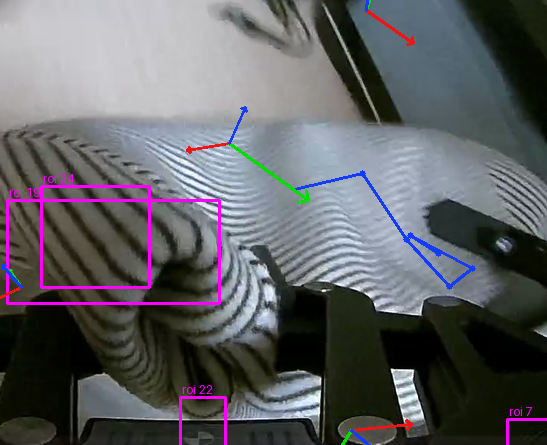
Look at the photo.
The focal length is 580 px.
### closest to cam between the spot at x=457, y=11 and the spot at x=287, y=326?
the spot at x=287, y=326

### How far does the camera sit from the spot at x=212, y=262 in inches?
roughly 3.7 inches

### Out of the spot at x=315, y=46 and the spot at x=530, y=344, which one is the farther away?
the spot at x=315, y=46

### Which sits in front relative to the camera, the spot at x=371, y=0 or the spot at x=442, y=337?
the spot at x=442, y=337

